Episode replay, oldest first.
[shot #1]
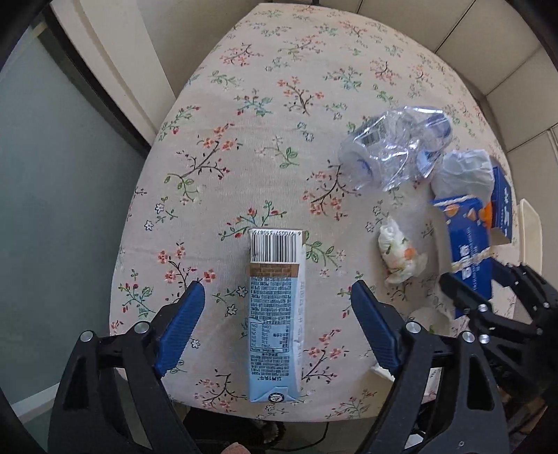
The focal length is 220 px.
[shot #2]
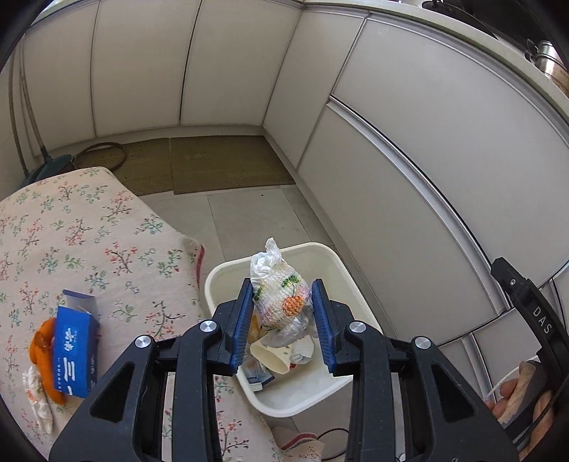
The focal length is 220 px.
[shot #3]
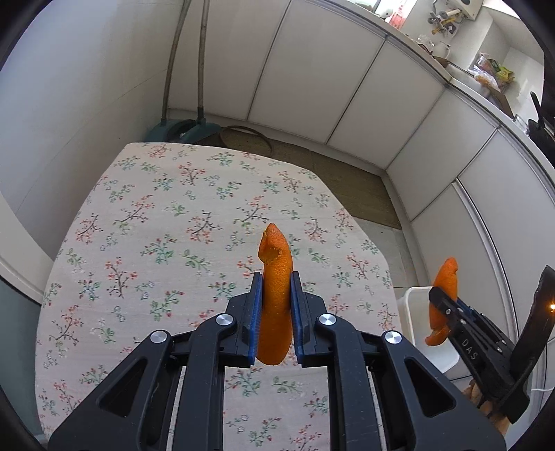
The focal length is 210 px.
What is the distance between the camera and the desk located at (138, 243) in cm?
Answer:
27.2 cm
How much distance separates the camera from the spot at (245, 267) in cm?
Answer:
31.4 cm
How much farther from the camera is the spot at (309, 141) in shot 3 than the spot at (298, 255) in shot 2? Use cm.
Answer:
64.8 cm
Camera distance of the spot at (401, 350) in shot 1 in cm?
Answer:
6.0 cm
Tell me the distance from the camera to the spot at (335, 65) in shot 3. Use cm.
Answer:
66.8 cm
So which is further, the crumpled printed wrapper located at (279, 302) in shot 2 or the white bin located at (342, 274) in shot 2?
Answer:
the white bin
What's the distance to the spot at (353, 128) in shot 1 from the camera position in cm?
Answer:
20.6 cm
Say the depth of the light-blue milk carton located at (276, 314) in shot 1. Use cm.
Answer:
12.0 cm
